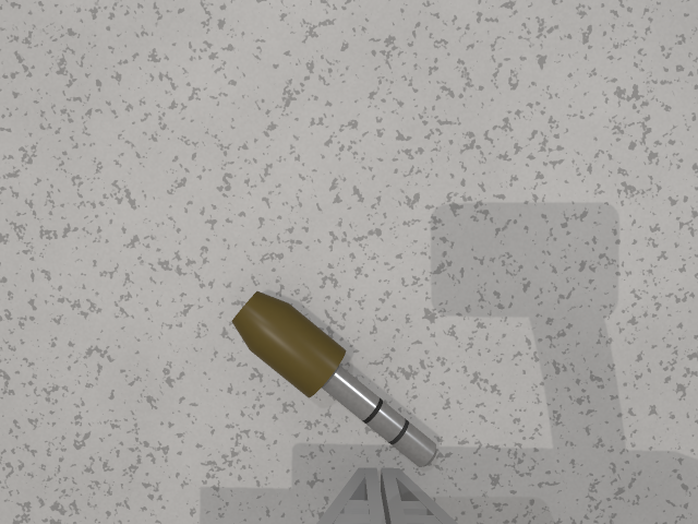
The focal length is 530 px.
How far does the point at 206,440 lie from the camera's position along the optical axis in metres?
0.12

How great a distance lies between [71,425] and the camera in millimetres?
125

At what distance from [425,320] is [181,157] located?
6.7 cm

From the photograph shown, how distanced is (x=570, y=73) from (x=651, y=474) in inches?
3.76

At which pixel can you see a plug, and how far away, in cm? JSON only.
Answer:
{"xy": [321, 368], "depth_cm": 11.1}

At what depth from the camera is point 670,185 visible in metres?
0.12

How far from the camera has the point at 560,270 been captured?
122 millimetres

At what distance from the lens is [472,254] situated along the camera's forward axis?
122 mm

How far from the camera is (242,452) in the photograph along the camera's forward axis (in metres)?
0.13

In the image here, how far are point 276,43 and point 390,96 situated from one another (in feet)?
0.09

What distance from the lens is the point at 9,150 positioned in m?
0.12

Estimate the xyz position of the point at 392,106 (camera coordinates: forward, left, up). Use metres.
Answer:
(0.119, -0.010, 0.035)

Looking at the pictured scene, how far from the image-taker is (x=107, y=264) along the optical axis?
0.399ft

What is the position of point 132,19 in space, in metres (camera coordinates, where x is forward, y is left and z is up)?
(0.117, 0.048, 0.053)
